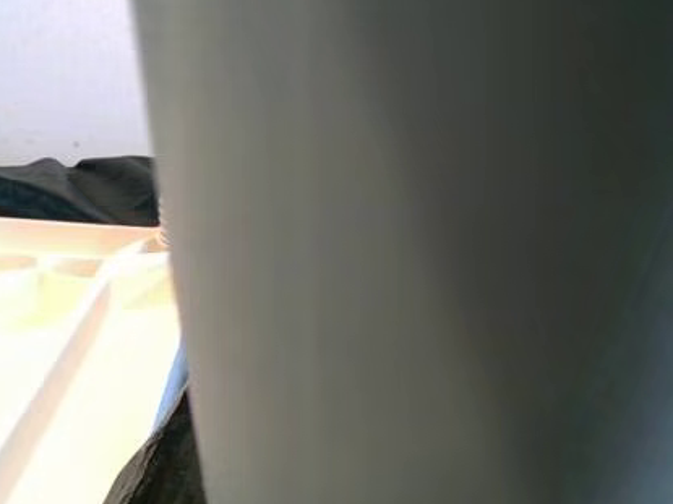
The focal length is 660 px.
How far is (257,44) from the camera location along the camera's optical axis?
45 mm

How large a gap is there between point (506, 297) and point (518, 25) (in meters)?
0.017

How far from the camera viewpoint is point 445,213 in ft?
0.134

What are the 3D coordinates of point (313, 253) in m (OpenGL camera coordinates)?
(-0.001, 0.000, -0.044)

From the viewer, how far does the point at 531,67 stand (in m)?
0.037

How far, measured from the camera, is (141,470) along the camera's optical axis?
0.224 feet

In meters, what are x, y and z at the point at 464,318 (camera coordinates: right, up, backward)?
(0.009, -0.005, -0.045)

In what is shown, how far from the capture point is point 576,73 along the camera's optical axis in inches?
1.47

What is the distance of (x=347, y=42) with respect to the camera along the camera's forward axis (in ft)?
0.132

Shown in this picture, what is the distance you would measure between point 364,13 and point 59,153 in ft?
2.308

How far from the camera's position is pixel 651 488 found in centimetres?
5.1

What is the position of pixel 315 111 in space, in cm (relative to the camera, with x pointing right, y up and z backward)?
(-0.1, 0.9, -4.2)

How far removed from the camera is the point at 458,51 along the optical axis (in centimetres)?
3.7

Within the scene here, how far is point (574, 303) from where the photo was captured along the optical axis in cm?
4.4

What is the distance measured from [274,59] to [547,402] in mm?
31

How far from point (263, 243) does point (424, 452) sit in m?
0.021
